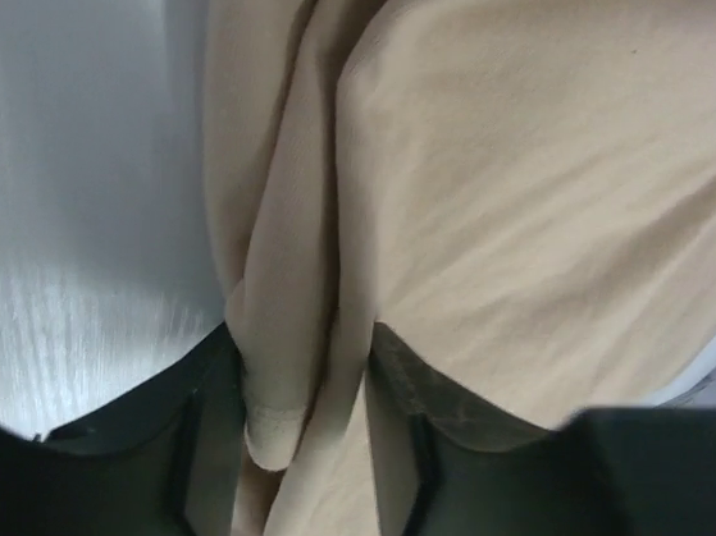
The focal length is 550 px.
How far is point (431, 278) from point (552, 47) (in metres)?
0.061

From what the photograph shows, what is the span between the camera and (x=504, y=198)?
147 mm

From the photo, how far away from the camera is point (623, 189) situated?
18.0 cm

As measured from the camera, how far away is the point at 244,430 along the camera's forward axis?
12.9cm

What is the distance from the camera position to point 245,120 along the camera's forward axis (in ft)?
0.322

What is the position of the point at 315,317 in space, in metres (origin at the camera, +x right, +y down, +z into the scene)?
(-0.009, 0.011, 0.118)

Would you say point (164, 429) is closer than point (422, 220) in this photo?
Yes

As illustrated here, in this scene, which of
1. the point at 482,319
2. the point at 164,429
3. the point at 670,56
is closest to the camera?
the point at 164,429

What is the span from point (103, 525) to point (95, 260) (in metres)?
0.071

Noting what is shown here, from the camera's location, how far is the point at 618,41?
0.135 m

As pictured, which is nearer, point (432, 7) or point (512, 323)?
point (432, 7)

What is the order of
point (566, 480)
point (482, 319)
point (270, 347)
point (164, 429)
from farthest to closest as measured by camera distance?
point (482, 319), point (270, 347), point (164, 429), point (566, 480)

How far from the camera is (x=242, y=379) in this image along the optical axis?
0.402 feet

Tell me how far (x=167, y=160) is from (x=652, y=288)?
0.649 feet

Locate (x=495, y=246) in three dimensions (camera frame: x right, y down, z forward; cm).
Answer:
(3.8, -0.6, 15.7)

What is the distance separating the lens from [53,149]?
0.296ft

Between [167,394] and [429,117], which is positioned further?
[429,117]

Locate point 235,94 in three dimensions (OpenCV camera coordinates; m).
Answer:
(-0.022, -0.031, 0.095)

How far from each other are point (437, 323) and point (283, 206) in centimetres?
7.4

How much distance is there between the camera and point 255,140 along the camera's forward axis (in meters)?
0.101

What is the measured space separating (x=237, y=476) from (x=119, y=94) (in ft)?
0.276

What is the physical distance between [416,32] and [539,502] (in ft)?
0.272

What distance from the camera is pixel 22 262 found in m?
0.102
